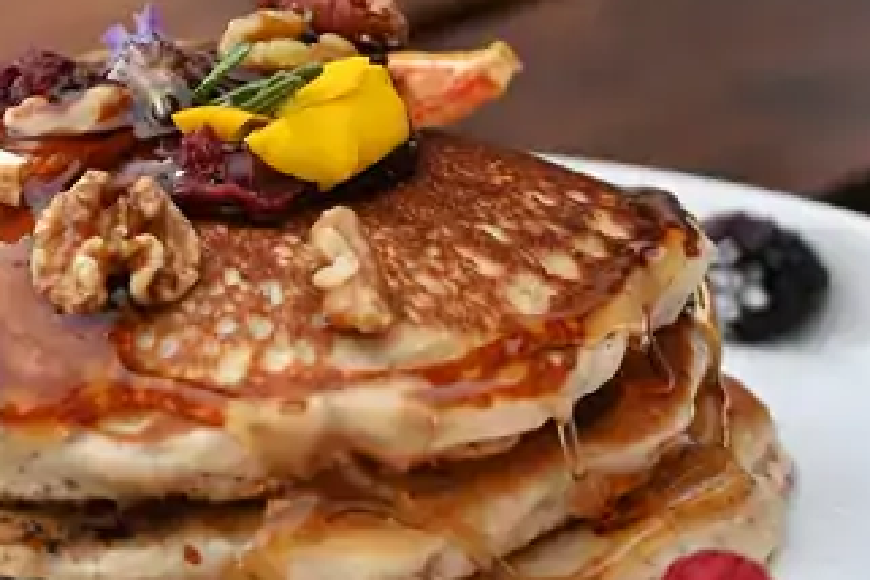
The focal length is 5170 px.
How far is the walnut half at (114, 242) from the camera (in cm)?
69.2
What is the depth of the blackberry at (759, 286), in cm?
82.2
